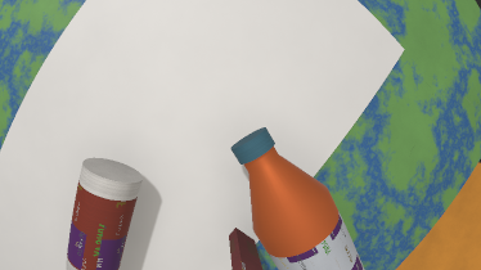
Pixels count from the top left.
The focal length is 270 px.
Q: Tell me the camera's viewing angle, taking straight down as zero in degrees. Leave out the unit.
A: 7
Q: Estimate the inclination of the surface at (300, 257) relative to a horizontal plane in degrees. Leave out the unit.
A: 22
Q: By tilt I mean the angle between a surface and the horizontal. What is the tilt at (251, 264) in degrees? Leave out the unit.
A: 90
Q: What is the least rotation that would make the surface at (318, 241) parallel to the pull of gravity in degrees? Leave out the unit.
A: 82
